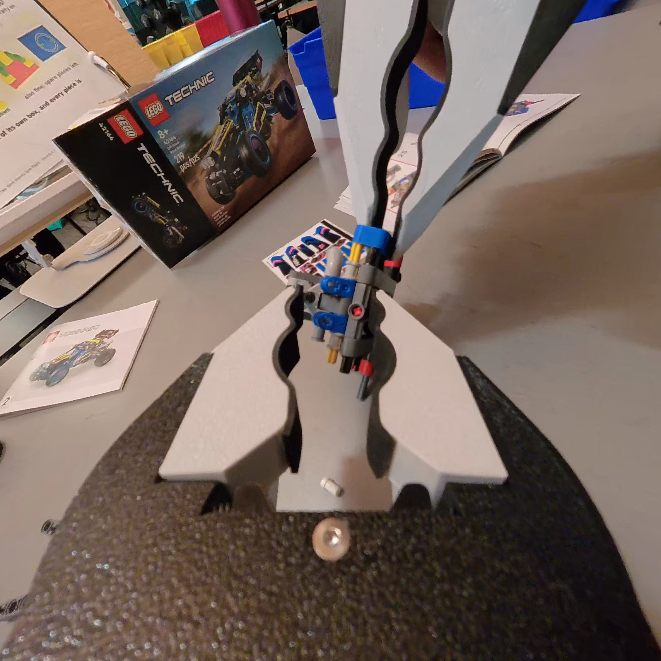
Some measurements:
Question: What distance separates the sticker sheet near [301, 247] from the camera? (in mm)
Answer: Around 306 mm.

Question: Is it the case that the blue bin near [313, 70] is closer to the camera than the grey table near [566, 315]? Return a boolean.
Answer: false

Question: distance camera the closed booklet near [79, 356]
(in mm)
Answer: It's 299 mm away.

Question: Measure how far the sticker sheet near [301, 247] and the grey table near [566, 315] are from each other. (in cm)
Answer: approx 22.1 cm

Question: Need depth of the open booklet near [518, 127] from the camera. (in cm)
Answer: Roughly 29.7 cm from the viewpoint.

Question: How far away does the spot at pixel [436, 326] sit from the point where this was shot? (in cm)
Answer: That's 20.2 cm.

